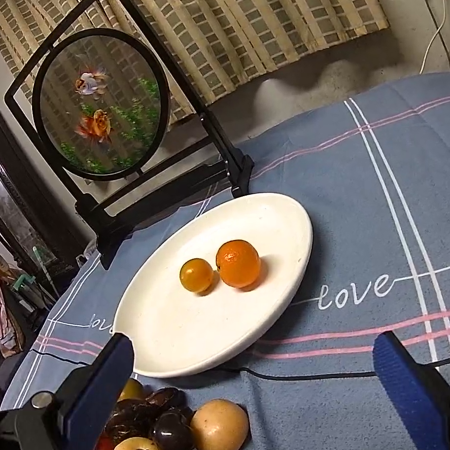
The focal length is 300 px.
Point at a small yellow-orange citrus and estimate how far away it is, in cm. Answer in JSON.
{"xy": [196, 275], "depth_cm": 31.4}
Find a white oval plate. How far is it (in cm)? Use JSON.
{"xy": [180, 338], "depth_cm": 29.8}
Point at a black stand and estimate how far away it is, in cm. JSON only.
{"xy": [99, 101], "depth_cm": 44.2}
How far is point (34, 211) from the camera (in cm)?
132.5
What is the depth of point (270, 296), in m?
0.274
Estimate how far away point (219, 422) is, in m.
0.181
